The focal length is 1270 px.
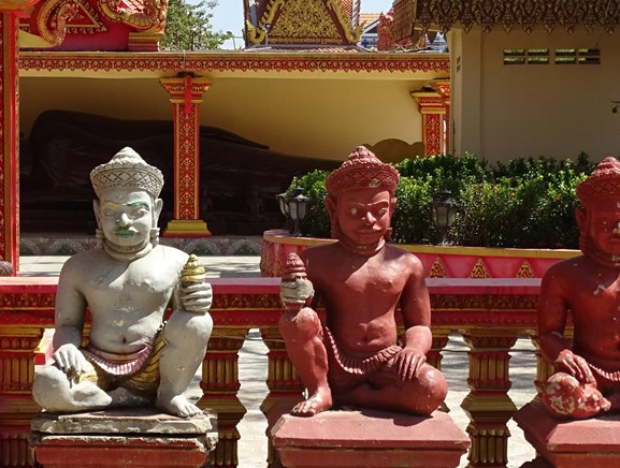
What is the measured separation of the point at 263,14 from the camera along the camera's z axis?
21720 millimetres

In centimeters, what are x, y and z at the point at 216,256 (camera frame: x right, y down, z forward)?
(-143, 34, 1933)

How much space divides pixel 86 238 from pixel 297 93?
4499 mm

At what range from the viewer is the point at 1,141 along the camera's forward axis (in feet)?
22.2

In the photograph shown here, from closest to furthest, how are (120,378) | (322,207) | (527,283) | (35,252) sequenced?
(120,378)
(527,283)
(322,207)
(35,252)

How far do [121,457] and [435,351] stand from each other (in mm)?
1345

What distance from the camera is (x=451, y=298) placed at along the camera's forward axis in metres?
4.72

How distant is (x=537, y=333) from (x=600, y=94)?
11.9 meters

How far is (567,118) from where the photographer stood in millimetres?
15808

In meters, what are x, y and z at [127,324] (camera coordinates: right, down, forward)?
(-0.58, 0.29, 4.04)

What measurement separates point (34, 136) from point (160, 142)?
2098mm

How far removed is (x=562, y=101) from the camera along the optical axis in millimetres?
15793

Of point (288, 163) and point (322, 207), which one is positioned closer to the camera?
point (322, 207)

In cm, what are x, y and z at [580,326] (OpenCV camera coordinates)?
(88, 30, 421)

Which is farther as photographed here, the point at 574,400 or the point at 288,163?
the point at 288,163

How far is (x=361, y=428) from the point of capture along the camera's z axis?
3.93m

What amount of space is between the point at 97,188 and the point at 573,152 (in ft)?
40.8

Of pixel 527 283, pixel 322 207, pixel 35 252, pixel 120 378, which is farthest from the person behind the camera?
pixel 35 252

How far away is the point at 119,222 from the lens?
406 centimetres

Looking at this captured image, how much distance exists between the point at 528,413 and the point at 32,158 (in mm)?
17390

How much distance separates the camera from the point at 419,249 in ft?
39.7

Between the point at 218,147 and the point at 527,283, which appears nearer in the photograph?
the point at 527,283

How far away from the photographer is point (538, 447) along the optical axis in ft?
13.7
